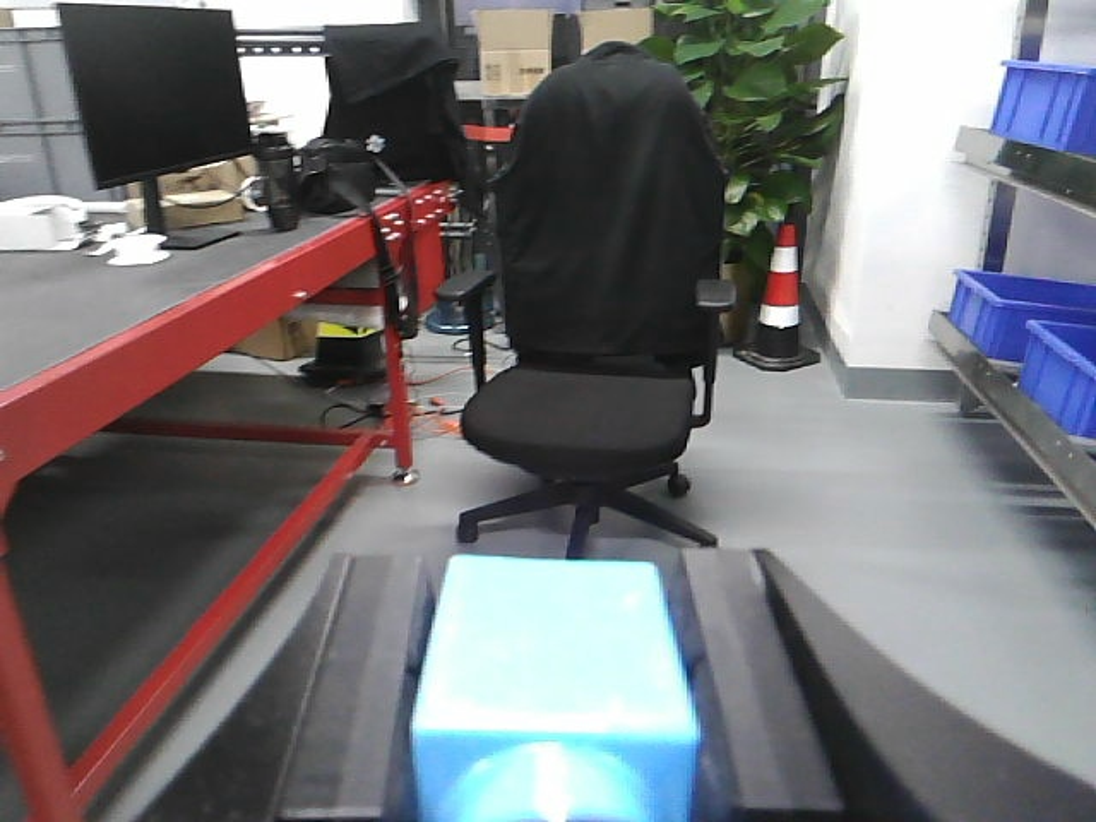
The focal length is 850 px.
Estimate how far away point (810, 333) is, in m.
3.277
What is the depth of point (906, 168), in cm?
252.3
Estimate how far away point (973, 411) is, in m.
2.619
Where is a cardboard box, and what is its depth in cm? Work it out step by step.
Pixel: (516, 35)
Edge pixels: (480, 52), (550, 52)
Span in the image = 550 - 480 = 70 px
Real span ≈ 26.6 cm
Depth = focal length · real span / span in the image = 850 · 26.6 / 70 = 323.0 cm
